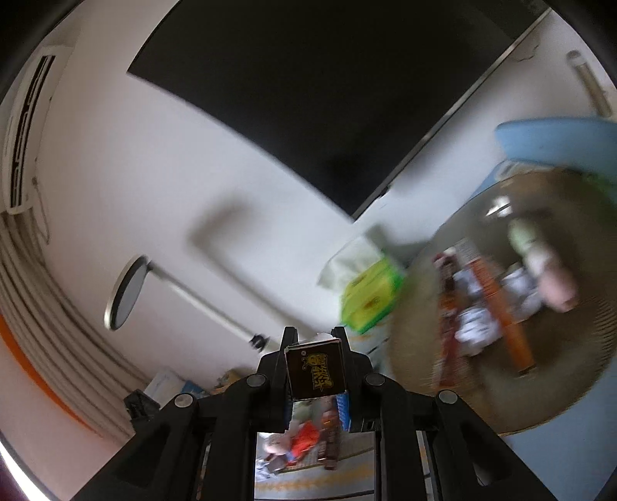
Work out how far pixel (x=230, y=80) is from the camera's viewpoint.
~24.8 centimeters

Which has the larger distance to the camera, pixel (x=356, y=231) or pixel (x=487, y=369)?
Pixel (x=356, y=231)

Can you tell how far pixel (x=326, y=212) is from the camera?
~41.5 centimeters

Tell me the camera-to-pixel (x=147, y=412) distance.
~20.2 centimeters

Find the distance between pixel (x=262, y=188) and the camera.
~40.9 centimeters

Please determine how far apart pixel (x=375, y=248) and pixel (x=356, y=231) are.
~4.8 centimeters

